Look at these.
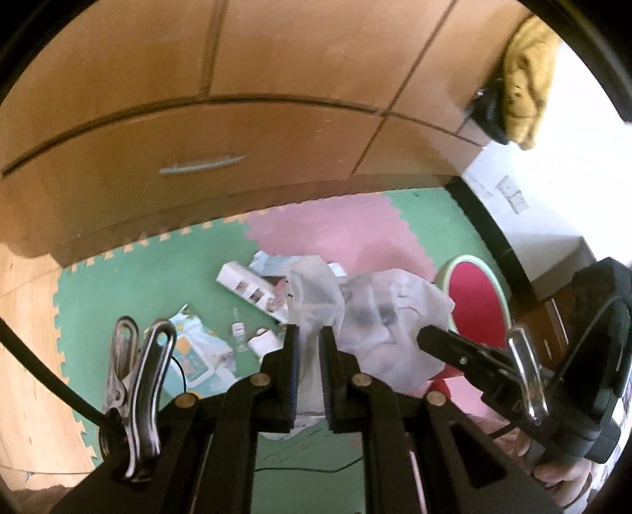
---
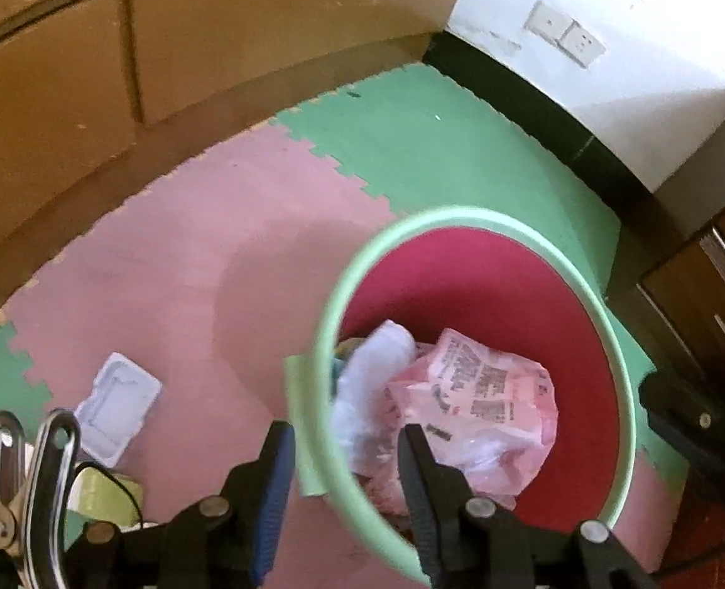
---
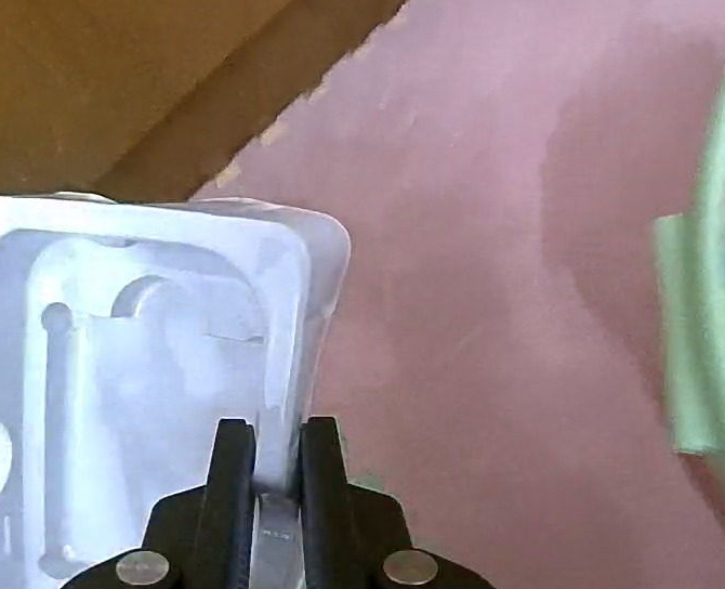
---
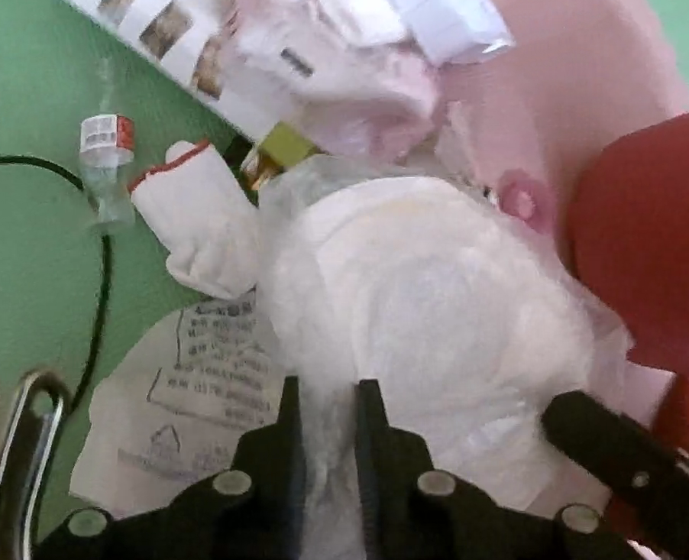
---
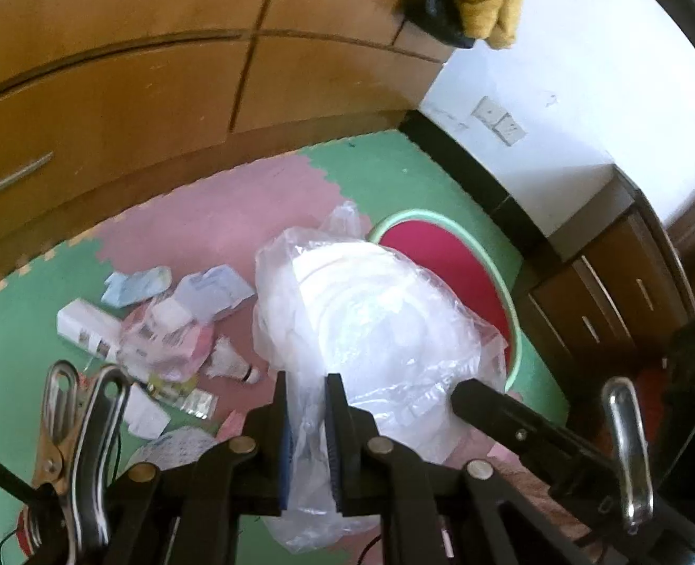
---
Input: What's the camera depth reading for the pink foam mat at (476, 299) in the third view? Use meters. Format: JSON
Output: {"answer_m": 0.471}
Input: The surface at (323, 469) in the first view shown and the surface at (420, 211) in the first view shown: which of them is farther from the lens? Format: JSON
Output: {"answer": "surface at (420, 211) in the first view shown"}
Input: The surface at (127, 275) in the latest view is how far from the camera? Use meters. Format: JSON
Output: {"answer_m": 0.448}
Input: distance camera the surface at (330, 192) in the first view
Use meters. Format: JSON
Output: {"answer_m": 0.733}
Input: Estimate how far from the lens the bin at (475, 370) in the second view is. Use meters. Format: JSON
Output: {"answer_m": 0.296}
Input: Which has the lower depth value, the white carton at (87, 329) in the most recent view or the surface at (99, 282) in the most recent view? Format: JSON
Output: {"answer": "white carton at (87, 329) in the most recent view"}
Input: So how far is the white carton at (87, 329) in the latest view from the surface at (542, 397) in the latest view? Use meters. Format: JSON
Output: {"answer_m": 1.049}
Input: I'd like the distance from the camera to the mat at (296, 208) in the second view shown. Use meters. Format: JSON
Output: {"answer_m": 0.558}
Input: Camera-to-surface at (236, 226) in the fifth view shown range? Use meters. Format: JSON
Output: {"answer_m": 0.604}
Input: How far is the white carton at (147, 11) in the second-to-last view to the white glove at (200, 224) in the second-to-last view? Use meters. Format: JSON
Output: {"answer_m": 0.122}
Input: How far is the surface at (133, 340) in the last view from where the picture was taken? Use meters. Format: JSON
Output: {"answer_m": 0.334}
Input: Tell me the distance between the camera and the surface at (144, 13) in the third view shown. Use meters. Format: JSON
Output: {"answer_m": 0.418}
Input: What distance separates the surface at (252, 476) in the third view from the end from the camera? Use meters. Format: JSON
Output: {"answer_m": 0.107}
